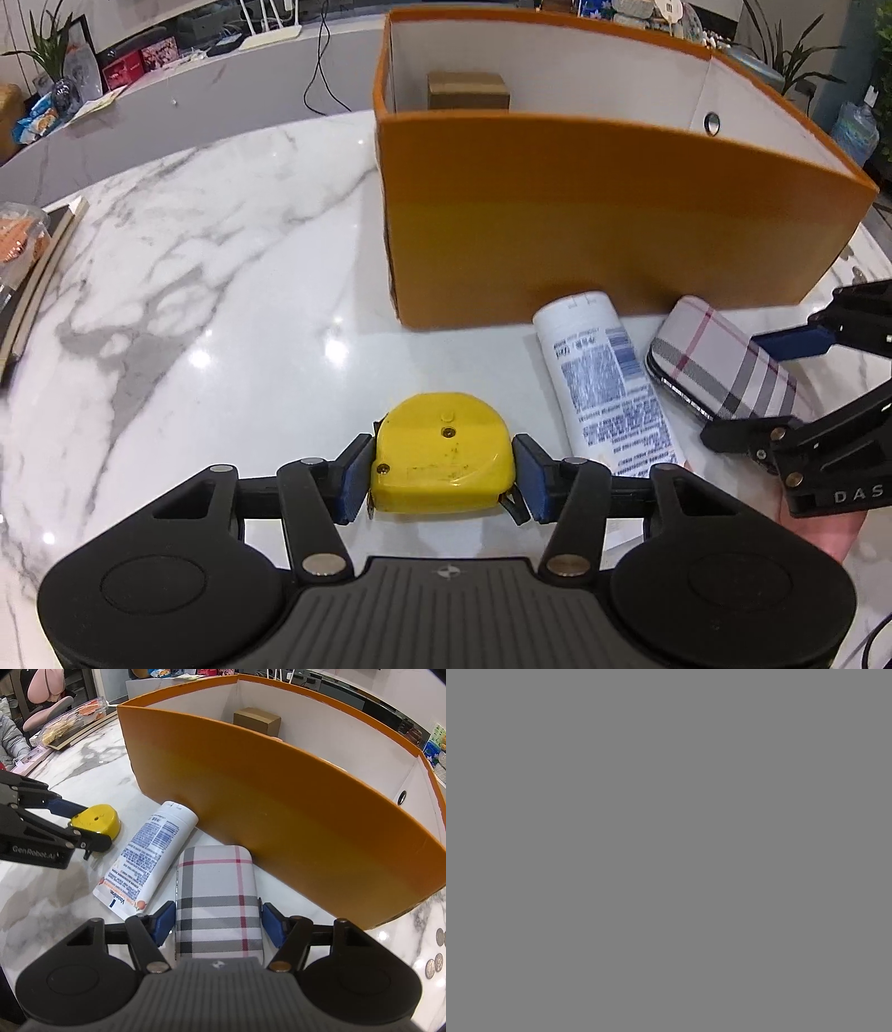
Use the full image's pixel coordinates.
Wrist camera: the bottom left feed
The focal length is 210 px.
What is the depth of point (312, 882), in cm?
14.6
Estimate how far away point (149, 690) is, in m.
1.402
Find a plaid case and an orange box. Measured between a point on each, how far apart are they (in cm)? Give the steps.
Plaid case: pixel (219, 901), depth: about 13.0 cm
Orange box: pixel (279, 814), depth: about 12.3 cm
Gap across the image: about 6.5 cm
Depth gap = 13.0 - 12.3 = 0.7 cm
Total distance = sqrt(gap across the image^2 + depth gap^2) = sqrt(6.5^2 + 0.7^2) = 6.5 cm
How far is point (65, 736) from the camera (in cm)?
33.3
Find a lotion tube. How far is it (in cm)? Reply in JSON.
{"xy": [151, 853], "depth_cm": 16.5}
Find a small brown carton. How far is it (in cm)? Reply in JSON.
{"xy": [257, 720], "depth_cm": 23.5}
